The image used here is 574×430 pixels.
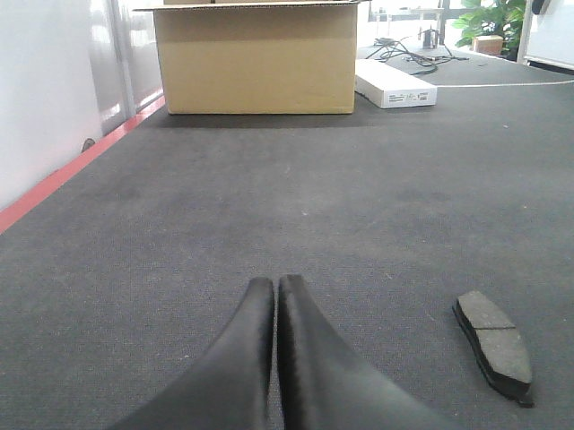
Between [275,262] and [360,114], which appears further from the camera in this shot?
[360,114]

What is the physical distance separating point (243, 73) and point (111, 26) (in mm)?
350

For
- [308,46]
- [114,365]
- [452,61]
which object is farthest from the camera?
[452,61]

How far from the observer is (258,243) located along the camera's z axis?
0.506 m

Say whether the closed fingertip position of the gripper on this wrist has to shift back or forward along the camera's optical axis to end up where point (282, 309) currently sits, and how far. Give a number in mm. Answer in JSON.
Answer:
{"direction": "back", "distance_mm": 21}

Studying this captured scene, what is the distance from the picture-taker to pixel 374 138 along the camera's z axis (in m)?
0.872

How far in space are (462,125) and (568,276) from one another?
22.41 inches

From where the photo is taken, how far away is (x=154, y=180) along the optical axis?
69.8cm

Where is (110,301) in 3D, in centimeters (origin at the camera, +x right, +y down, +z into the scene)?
(-15.6, 9.8, 41.6)

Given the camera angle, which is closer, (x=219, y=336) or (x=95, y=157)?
(x=219, y=336)

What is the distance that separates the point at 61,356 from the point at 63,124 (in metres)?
0.586

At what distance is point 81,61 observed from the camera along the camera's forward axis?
0.914 m

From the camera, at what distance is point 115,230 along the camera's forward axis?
545 millimetres

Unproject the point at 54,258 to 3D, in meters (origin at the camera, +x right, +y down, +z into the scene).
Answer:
(-0.245, 0.068, 0.490)

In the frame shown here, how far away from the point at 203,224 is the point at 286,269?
0.483ft

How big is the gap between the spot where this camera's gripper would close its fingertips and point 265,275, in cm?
33.0

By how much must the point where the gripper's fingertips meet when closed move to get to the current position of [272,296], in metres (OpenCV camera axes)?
(-0.001, -0.006, -0.014)

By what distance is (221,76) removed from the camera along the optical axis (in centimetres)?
104.6

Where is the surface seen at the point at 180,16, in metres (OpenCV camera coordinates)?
(-0.215, -0.403, 0.993)

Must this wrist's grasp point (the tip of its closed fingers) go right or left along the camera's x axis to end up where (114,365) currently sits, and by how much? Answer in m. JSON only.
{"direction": "left", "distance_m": 0.126}

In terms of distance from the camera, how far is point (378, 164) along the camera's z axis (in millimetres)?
732

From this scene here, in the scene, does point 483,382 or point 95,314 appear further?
point 95,314

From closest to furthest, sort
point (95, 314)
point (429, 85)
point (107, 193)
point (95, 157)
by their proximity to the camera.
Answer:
1. point (95, 314)
2. point (107, 193)
3. point (95, 157)
4. point (429, 85)

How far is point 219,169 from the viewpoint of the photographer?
0.733 metres

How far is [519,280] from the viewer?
0.427 metres

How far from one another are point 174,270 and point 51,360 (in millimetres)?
141

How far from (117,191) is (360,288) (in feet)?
1.342
